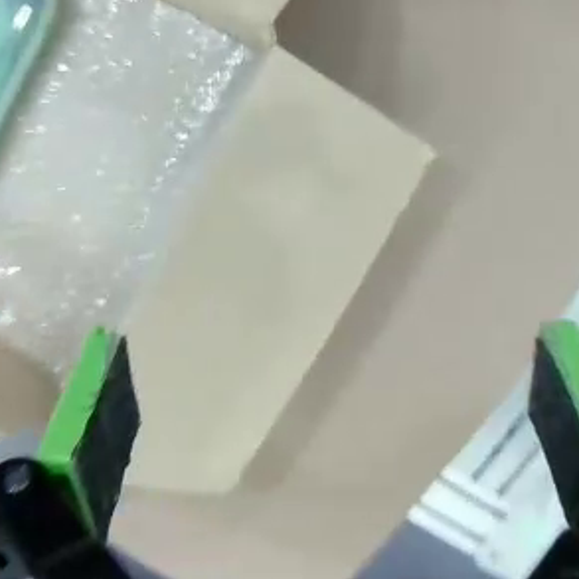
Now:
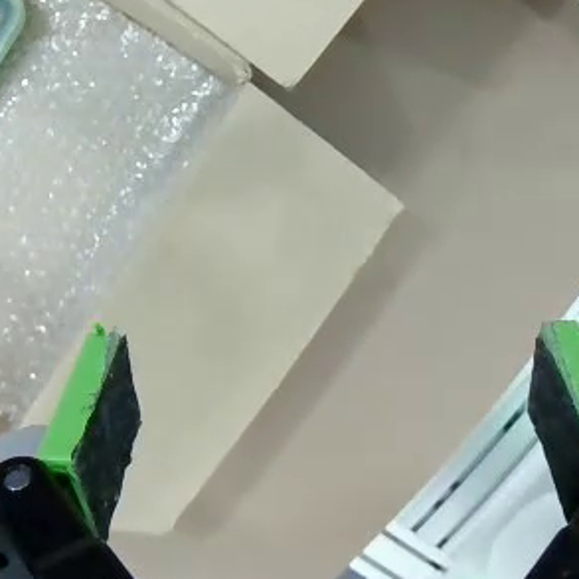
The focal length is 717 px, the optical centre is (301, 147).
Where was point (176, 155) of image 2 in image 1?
[214, 123]
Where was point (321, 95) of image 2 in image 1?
[347, 54]
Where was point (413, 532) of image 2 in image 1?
[473, 479]
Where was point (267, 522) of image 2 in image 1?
[329, 471]
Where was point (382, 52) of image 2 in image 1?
[402, 7]
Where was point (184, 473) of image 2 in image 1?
[245, 427]
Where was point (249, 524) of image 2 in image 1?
[312, 474]
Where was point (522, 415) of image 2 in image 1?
hidden
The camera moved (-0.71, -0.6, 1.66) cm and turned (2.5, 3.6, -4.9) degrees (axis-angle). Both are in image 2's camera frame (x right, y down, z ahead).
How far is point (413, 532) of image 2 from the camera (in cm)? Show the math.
Same point in image 1: (473, 479)
Lens distortion: too large to triangulate
Depth ≈ 53.4 cm
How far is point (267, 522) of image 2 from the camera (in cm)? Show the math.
Same point in image 1: (329, 471)
Lens distortion: too large to triangulate
Depth ≈ 40.6 cm
